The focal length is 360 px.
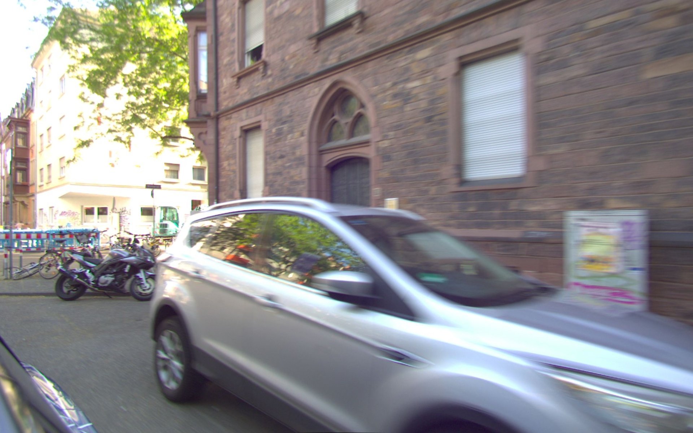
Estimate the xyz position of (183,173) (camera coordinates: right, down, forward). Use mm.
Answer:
(-12083, -3109, 27588)

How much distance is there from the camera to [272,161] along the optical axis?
9.27 metres

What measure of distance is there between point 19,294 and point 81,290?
1766 millimetres

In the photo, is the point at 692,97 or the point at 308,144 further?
the point at 308,144

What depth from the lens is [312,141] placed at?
27.6 ft

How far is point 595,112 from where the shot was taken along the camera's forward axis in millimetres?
4757

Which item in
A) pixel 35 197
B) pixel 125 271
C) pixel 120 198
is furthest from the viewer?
pixel 35 197

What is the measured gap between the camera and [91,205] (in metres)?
25.1

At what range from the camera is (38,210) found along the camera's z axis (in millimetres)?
29940

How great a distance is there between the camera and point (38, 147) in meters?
30.1

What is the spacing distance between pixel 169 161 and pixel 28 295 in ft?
69.0

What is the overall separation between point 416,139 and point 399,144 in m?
0.40

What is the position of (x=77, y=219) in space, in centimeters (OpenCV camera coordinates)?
(-1835, 30, 2507)

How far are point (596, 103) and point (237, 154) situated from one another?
27.7ft

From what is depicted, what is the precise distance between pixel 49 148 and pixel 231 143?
25.3 meters

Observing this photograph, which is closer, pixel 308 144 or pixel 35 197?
pixel 308 144

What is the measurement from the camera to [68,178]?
23153 millimetres

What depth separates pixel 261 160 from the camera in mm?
9897

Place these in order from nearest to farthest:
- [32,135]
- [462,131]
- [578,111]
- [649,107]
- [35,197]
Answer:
[649,107] → [578,111] → [462,131] → [35,197] → [32,135]

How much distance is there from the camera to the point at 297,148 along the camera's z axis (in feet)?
28.3

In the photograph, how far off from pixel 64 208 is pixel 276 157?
23.7m

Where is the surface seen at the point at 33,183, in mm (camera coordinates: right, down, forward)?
(-27157, -2749, 31734)

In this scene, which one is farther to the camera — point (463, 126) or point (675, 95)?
point (463, 126)
